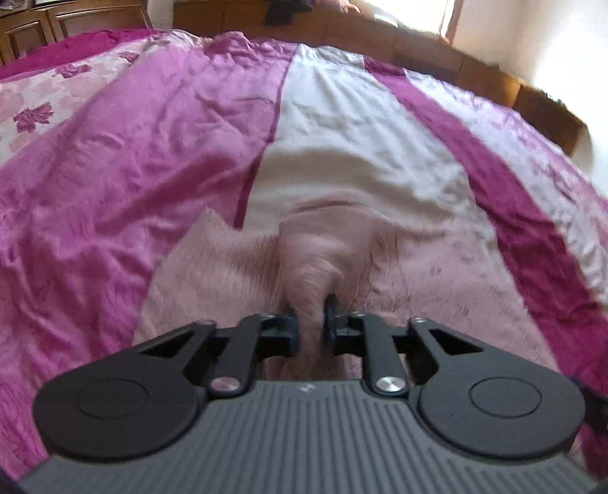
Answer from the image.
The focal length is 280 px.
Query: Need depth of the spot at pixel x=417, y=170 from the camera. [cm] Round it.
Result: Roughly 36 centimetres from the viewpoint.
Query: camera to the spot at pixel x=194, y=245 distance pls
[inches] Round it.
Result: About 8 inches from the camera.
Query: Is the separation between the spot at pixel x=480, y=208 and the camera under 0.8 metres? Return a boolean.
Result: true
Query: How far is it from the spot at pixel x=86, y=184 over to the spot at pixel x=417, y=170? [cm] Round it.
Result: I'd say 40 centimetres.
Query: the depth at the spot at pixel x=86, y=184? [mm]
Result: Estimated at 208 millimetres.
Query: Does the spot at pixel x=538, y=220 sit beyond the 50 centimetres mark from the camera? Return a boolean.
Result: false
